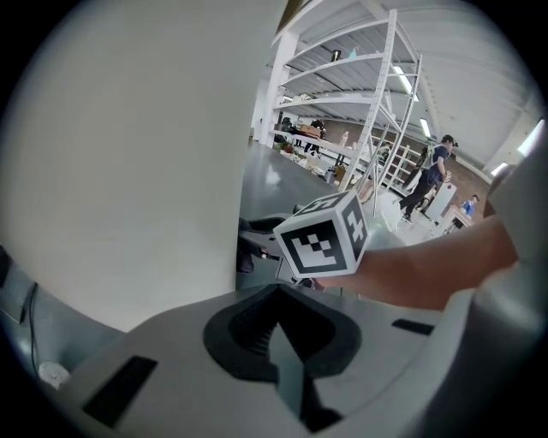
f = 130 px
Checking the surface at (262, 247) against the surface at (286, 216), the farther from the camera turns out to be the surface at (286, 216).
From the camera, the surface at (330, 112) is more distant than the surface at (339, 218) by 116.6cm.
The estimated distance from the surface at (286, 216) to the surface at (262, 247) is 8.1cm.
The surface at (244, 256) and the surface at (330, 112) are 189.3cm apart.
